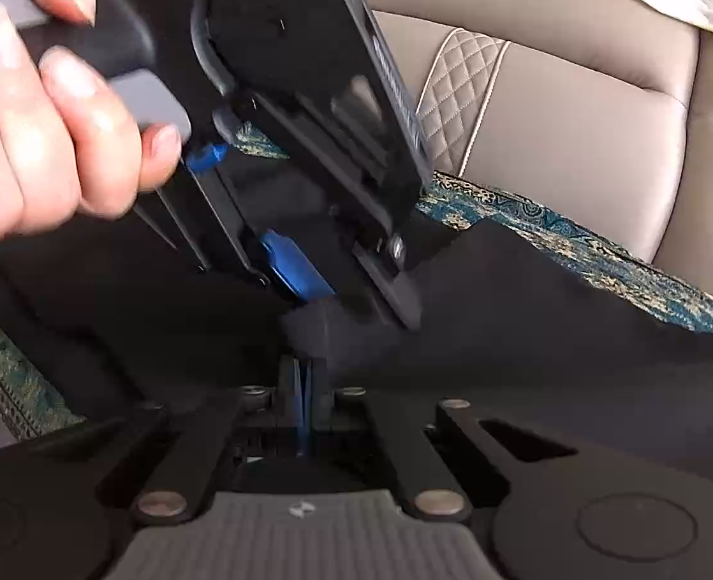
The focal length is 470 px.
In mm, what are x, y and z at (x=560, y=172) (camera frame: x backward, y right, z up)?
(-567, 269, 146)

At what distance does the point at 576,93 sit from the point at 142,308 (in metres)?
0.605

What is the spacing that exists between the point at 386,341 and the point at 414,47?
0.561 meters

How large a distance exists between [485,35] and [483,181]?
226 millimetres

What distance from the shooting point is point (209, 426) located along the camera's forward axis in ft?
0.261

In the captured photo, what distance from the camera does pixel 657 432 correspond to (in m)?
0.179

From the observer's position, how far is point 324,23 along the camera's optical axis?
0.112m

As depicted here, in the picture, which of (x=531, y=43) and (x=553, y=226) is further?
(x=531, y=43)

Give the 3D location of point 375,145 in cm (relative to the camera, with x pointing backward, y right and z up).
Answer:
(-14.9, 0.7, 4.6)

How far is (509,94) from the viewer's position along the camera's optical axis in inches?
22.71

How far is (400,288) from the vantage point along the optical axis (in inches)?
7.45

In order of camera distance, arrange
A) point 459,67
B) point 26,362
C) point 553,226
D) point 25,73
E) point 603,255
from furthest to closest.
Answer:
point 459,67
point 553,226
point 603,255
point 26,362
point 25,73

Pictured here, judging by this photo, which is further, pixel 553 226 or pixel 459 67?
pixel 459 67

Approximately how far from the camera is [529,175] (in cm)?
57.9

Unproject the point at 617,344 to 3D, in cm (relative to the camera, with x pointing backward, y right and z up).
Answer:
(-23.0, 14.2, -3.2)

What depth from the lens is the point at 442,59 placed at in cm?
60.2

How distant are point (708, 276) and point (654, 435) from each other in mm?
487

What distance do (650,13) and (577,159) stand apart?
0.285 metres

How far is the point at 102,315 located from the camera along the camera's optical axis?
0.178 metres

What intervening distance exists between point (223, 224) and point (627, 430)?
0.191m

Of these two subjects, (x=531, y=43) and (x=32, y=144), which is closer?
(x=32, y=144)

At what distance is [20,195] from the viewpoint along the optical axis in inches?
3.15

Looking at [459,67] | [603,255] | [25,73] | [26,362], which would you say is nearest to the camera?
[25,73]
